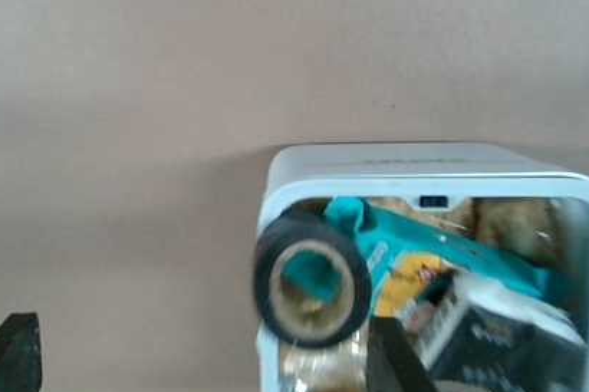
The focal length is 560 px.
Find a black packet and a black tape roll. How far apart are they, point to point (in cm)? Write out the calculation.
Black packet: at (493, 333), depth ~ 22.0 cm
Black tape roll: at (309, 280), depth ~ 23.3 cm
Difference across the image ~ 7.4 cm
Depth difference = 23.3 - 22.0 = 1.3 cm
Distance = sqrt(difference across the image**2 + depth difference**2) = sqrt(7.4**2 + 1.3**2) = 7.5 cm
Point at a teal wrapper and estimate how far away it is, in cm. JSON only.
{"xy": [450, 247], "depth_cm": 23.9}
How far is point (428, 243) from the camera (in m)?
0.237
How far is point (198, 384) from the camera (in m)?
0.379
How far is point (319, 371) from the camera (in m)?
0.252
